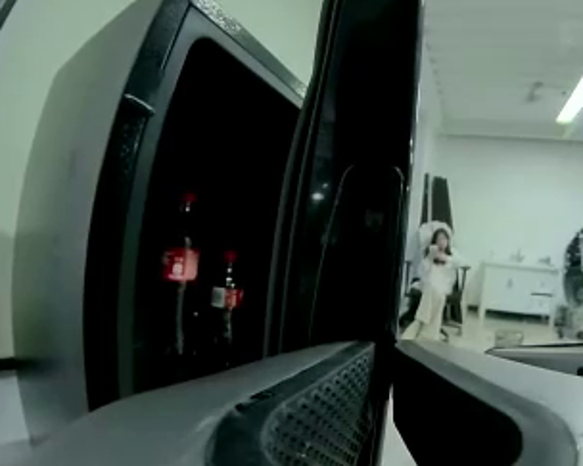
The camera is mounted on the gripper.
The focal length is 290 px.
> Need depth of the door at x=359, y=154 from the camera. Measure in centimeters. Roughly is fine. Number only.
10
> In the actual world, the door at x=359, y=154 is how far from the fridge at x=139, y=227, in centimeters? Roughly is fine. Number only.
17
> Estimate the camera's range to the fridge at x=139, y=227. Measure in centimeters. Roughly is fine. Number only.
20
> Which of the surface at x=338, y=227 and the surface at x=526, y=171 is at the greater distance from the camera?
surface at x=526, y=171
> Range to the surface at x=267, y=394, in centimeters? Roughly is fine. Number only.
8
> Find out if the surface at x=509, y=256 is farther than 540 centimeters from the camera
Nope
